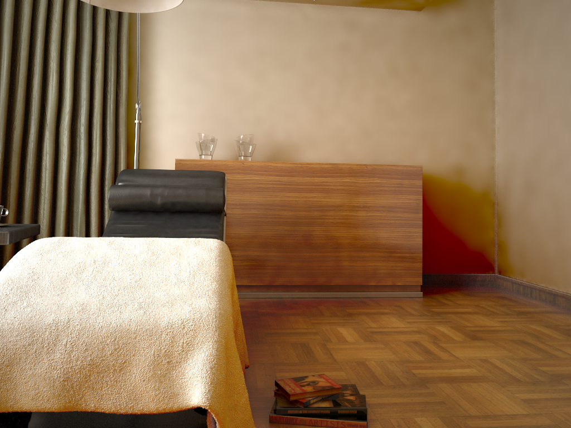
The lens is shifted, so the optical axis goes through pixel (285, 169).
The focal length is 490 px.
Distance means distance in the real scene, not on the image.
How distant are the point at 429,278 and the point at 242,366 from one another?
2.59m

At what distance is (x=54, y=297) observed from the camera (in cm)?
118

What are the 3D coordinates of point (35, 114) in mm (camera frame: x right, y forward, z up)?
(-1497, 2954, 331)

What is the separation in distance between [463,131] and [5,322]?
11.6 ft

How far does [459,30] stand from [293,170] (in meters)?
1.88

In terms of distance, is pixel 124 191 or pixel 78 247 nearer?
pixel 78 247

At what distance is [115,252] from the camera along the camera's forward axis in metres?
1.40

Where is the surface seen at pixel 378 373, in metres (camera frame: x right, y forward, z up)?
(0.35, 1.84, -0.76)

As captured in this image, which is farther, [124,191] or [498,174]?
[498,174]

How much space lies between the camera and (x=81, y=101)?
10.4 feet

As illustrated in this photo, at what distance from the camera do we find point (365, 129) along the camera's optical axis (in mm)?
3816

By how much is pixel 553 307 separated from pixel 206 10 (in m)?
3.14

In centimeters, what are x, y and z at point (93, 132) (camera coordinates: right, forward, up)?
(-125, 321, 24)

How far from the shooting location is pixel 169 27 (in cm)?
368

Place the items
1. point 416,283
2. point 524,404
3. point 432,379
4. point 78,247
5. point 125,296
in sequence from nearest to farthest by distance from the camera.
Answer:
point 125,296, point 78,247, point 524,404, point 432,379, point 416,283

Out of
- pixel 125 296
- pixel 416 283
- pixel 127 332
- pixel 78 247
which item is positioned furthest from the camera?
pixel 416 283

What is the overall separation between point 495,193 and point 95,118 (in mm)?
3037

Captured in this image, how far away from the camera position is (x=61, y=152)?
10.1ft

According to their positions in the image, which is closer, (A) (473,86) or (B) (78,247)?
(B) (78,247)

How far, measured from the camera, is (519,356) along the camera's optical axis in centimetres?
209

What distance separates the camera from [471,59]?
3955 millimetres

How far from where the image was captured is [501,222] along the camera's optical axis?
3.82 meters

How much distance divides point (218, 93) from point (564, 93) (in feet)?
7.72
